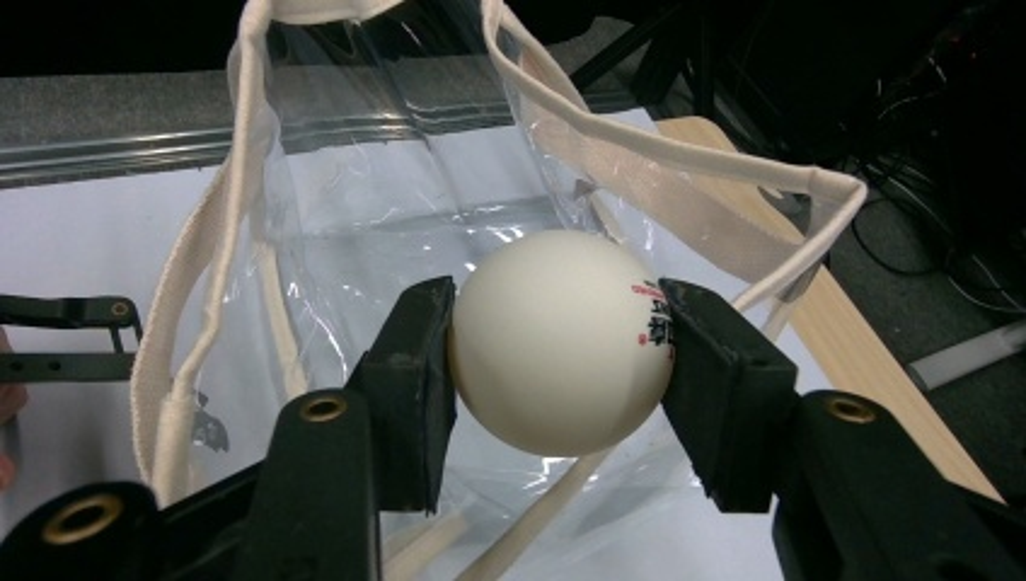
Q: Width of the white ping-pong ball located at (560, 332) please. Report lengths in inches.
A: 1.5 in.
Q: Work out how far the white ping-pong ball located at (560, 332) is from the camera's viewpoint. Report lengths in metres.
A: 0.084 m.
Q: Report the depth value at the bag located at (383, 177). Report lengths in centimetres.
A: 37.6 cm.
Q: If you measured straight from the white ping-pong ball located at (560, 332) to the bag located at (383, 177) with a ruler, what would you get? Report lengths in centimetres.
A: 32.0 cm.
